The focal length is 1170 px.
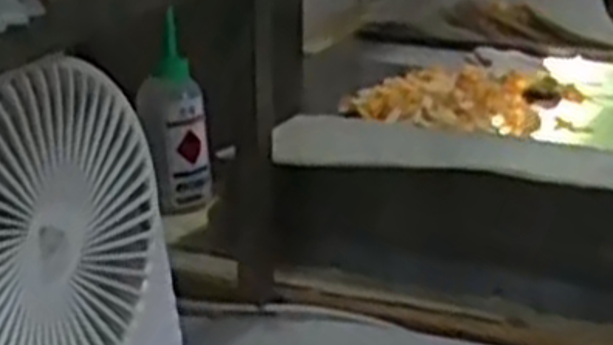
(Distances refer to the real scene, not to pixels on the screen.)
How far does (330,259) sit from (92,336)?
311 millimetres

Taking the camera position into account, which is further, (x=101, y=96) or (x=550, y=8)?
(x=550, y=8)

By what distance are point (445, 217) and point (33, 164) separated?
352 millimetres

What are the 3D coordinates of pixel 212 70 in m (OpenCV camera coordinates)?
(-0.069, -0.075, 0.866)

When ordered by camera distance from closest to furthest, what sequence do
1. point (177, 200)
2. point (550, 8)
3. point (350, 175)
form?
point (350, 175) < point (177, 200) < point (550, 8)

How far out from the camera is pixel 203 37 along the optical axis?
34.12 inches

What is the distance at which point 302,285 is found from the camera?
78.8 centimetres

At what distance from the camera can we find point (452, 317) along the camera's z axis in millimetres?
749

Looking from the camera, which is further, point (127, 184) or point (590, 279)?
point (590, 279)

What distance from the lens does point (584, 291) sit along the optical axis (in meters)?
0.749

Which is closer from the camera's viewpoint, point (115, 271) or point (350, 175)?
point (115, 271)

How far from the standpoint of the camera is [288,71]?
1.339 metres

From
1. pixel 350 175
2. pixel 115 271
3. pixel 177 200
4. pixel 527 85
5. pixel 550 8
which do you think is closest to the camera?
pixel 115 271

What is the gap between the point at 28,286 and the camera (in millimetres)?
507

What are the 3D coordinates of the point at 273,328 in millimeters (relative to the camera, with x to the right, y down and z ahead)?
(-20, 96, 718)

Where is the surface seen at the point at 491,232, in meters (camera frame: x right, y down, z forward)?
(0.122, 0.040, 0.774)

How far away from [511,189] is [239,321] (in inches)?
7.74

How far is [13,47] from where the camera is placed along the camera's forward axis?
449mm

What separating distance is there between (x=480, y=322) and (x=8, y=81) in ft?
1.220

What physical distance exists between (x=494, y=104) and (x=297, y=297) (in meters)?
0.574

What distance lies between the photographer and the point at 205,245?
2.857 ft

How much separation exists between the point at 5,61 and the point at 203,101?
45.9 centimetres

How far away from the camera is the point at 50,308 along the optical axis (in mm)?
522
